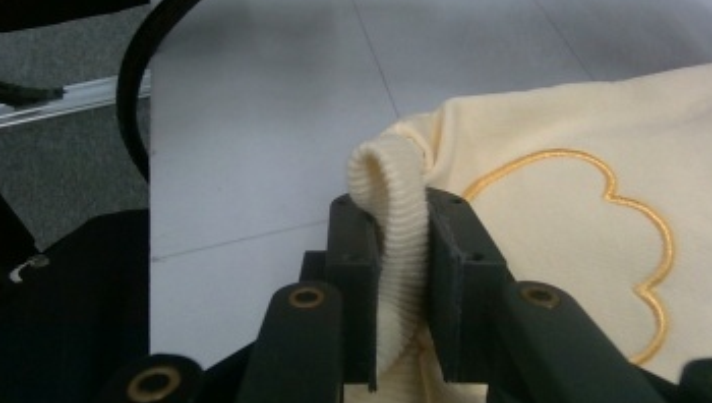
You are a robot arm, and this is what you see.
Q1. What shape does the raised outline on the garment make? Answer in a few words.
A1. A curvy, scalloped outline

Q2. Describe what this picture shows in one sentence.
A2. A black gripper pinches the ribbed edge of a cream garment with golden-yellow embroidery, lying on a pale tabletop.

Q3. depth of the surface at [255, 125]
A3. approximately 19.5cm

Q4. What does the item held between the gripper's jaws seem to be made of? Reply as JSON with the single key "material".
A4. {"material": "fabric"}

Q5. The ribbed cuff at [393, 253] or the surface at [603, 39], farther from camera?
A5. the surface at [603, 39]

